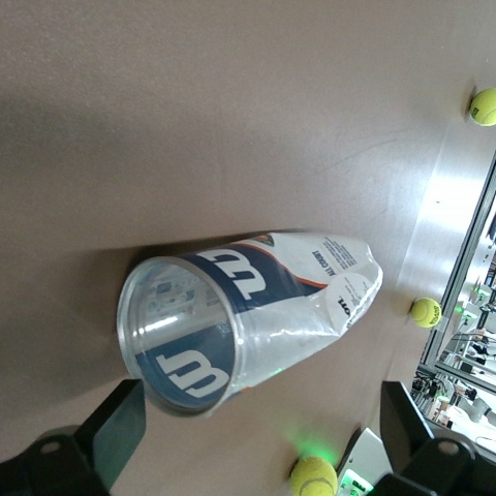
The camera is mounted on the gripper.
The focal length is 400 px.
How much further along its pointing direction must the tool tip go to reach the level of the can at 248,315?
Approx. 2.3 cm.
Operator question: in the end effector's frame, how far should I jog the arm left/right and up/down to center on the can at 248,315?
Left by 0.8 cm and up by 3.1 cm.
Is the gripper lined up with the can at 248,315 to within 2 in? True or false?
True
